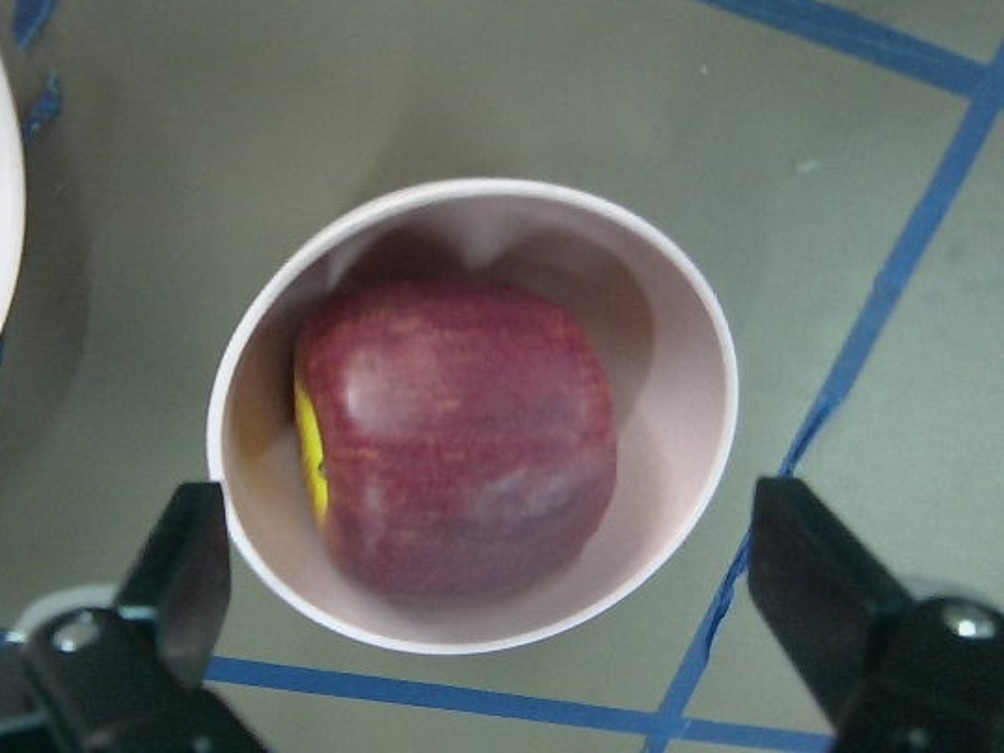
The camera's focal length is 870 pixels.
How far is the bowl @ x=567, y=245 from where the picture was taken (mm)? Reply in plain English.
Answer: The distance from the camera to the bowl @ x=567, y=245 is 212 millimeters.
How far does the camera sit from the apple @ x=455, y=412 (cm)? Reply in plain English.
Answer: The depth of the apple @ x=455, y=412 is 17.9 centimeters.
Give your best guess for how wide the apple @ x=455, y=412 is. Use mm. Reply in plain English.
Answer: Width-wise, the apple @ x=455, y=412 comes in at 69 millimeters.
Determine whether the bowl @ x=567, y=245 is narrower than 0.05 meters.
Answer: No
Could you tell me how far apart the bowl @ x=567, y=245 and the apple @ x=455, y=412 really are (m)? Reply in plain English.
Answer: The estimated distance from the apple @ x=455, y=412 to the bowl @ x=567, y=245 is 0.057 meters.
